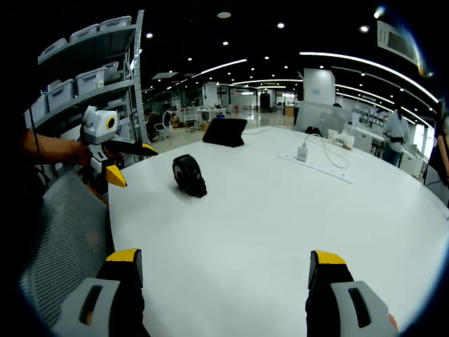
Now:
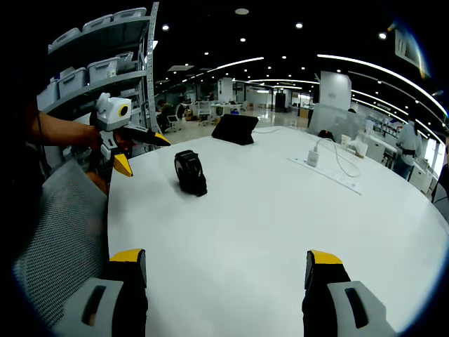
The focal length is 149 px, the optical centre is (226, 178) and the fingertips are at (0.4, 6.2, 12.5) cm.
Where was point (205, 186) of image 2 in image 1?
[204, 187]
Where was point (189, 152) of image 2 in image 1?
[187, 156]
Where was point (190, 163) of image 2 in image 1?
[189, 166]
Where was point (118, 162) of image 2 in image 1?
[111, 173]
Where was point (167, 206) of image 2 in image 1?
[167, 210]
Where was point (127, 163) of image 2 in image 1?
[120, 173]
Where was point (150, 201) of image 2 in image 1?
[151, 207]
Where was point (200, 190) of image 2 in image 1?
[200, 192]
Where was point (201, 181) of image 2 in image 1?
[200, 183]
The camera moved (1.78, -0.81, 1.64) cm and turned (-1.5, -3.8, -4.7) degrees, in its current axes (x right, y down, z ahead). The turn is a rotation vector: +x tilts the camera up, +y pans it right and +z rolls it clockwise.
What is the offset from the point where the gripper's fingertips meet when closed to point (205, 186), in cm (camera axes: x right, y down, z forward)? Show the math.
Match in image 1: (204, 187)
Lens distortion: small
Corrected for the turn = (204, 187) rotated by (1.5, 3.8, 4.7) degrees = (214, 182)
Disparity in x = 214 - 205 = 9 px, too small to triangulate
Estimated depth ≈ 33.6 cm
Right of the camera = (x - centre x) · depth / focal length = (205 - 226) · 33.6 / 149 = -4.7 cm
Down from the camera = (y - centre y) · depth / focal length = (186 - 178) · 33.6 / 149 = 1.8 cm
From the fingertips = (right, down, depth) - fingertips = (-4.7, 1.8, 33.6) - (0.4, 6.2, 12.5) = (-5.1, -4.4, 21.1) cm
Between the fingers? no
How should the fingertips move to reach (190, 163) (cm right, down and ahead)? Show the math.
Match in image 1: (189, 166)
Lens distortion: small
Corrected for the turn = (189, 166) rotated by (1.5, 3.8, 4.7) degrees = (200, 160)
Disparity in x = 200 - 190 = 10 px
Pixels from centre = 200 - 226 = -26 px
Depth = (focal length · move right - pixels from centre · move ahead) / disparity = (149 · 1.78 - (-26) · 1.64) / 10 = (265.22 - (-42.64)) / 10 = 307.86 / 10 = 30.8 cm
Right of the camera ≈ -7.6 cm
Down from the camera ≈ -3.3 cm
From the fingertips = (right, down, depth) - fingertips = (-7.6, -3.3, 30.8) - (0.4, 6.2, 12.5) = (-8.0, -9.5, 18.3) cm
Between the fingers? no
